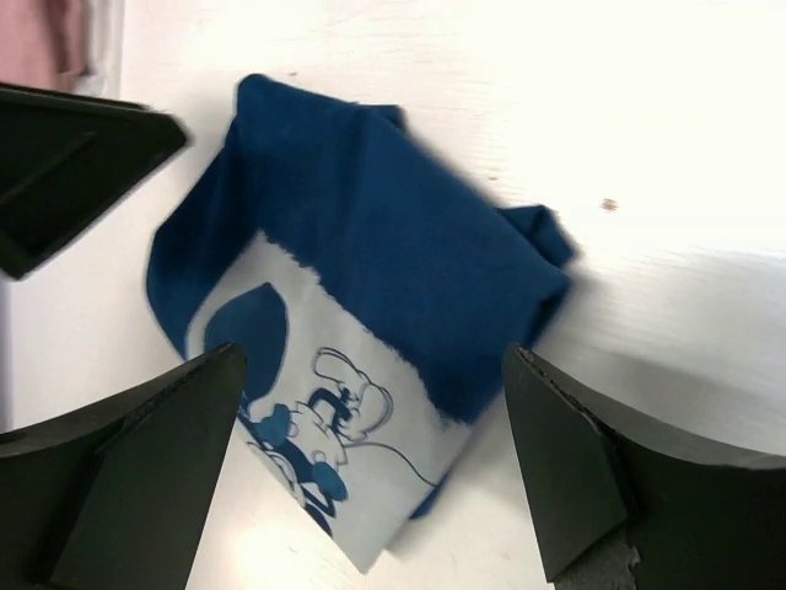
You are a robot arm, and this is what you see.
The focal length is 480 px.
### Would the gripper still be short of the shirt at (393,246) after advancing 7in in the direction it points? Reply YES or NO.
NO.

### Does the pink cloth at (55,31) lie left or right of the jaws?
It's left for the pink cloth at (55,31).

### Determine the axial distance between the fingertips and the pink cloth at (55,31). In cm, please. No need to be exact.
Close to 33cm.

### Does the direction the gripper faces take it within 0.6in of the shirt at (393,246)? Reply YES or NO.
NO.

